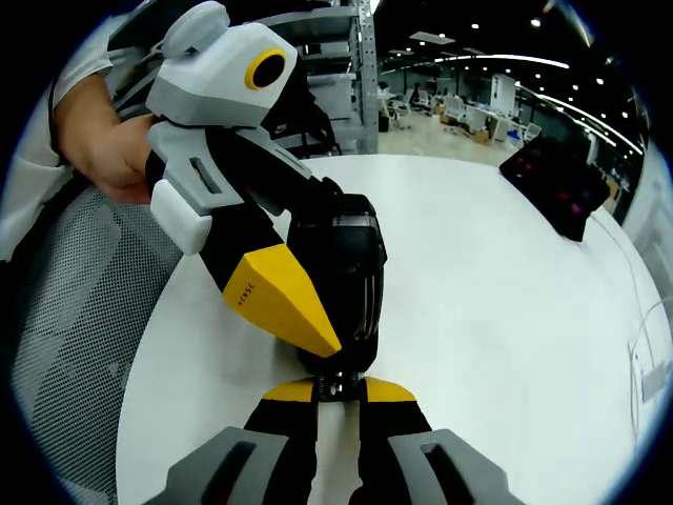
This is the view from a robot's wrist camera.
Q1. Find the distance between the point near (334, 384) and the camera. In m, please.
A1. about 0.11 metres

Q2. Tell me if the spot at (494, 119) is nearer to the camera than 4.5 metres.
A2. yes

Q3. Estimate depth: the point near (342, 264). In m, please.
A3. about 0.09 metres

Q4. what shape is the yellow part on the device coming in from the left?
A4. It's an angular wedge that tapers toward its tip.

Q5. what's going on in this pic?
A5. A wrist-camera view of a white table where a hand-held white, black and yellow device reaches in from the left over a black object at the gripper's tips, with an office in the background.

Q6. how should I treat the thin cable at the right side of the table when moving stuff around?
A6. Don't snag or pull it.

